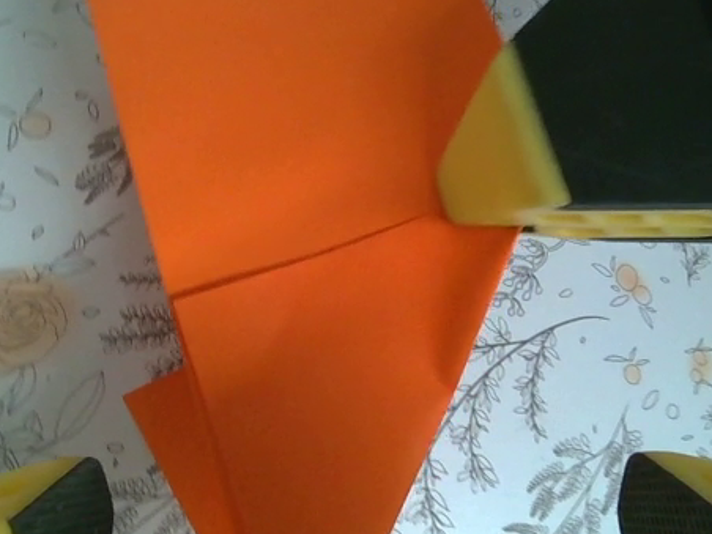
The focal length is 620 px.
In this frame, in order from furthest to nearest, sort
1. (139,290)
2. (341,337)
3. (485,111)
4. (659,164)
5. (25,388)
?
(139,290)
(25,388)
(341,337)
(485,111)
(659,164)

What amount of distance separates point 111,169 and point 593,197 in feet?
0.506

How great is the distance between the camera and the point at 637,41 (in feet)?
0.353

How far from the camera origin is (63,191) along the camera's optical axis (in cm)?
19.2

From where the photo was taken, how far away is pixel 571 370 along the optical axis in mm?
238

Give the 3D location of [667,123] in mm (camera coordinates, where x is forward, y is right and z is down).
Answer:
(104, 53, -25)

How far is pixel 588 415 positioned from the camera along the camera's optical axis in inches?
9.19

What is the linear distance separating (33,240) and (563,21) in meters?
0.158

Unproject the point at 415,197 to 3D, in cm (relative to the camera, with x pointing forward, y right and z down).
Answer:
(15.8, 1.5, -1.8)

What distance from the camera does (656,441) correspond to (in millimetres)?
240

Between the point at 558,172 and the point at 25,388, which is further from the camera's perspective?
the point at 25,388

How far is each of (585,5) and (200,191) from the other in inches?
3.70

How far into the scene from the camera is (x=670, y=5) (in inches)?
4.15

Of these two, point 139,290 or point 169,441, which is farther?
point 139,290

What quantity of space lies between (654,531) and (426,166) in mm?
101

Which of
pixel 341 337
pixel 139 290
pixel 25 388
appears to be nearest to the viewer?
pixel 341 337

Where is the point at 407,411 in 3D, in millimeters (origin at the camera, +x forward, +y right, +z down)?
(144, 12, 34)

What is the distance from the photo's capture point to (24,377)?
0.561 feet

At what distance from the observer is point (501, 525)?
0.676ft

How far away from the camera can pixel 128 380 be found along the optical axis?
0.180 meters

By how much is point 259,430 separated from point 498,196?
7.3 centimetres

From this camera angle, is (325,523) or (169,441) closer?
(325,523)
